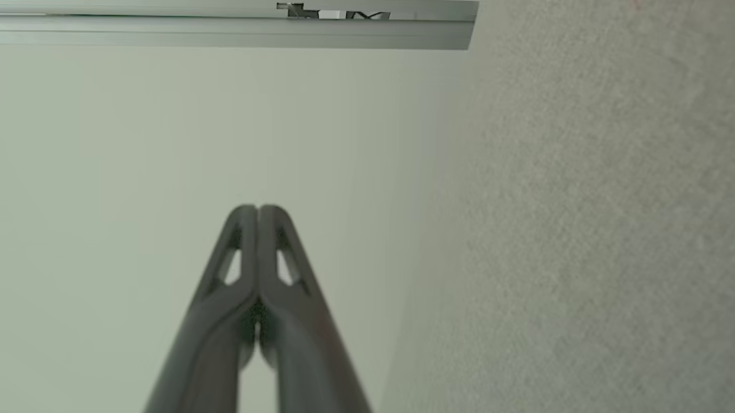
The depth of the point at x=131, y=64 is 63.7 centimeters.
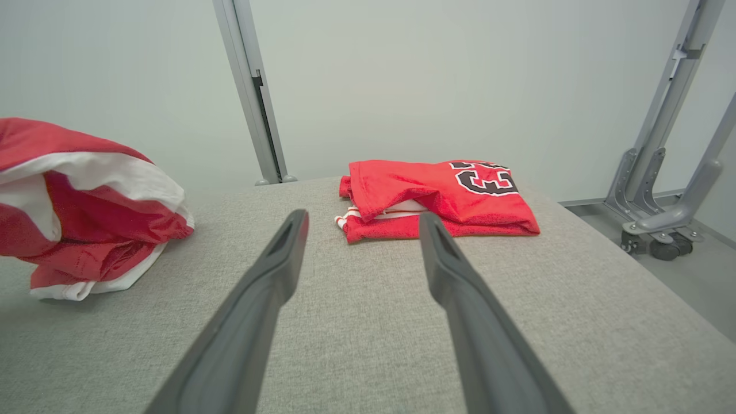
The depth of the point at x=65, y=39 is 53.5 centimeters.
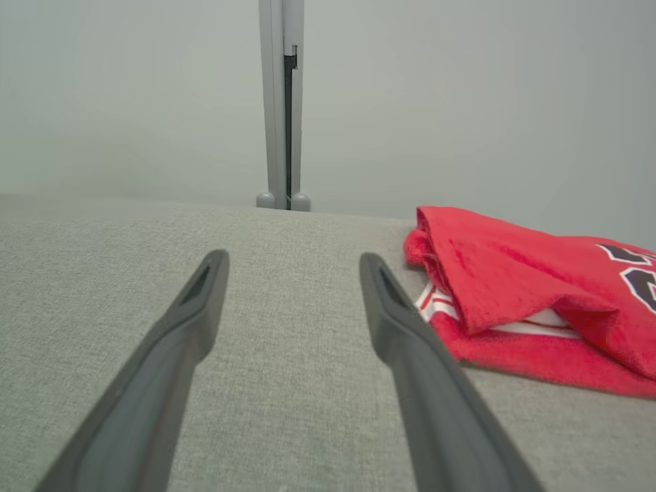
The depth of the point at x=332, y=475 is 15.2 centimeters.
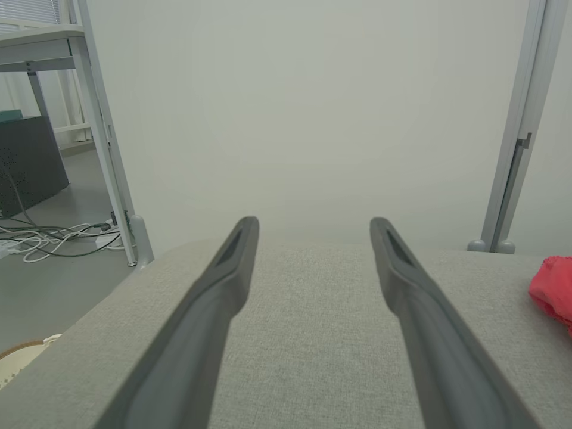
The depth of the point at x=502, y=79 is 52.8 centimeters.
